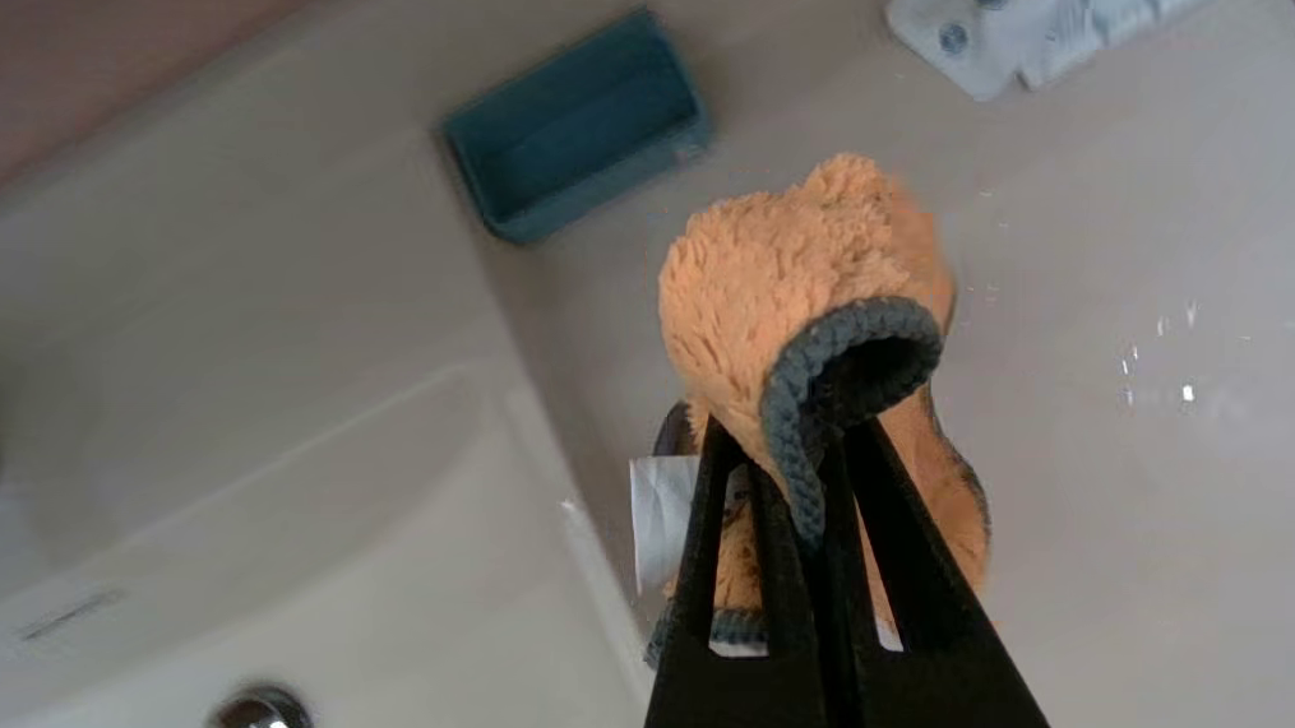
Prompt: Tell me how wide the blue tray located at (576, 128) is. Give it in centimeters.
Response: 6.9

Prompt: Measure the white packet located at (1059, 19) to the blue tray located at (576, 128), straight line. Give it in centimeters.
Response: 23.7

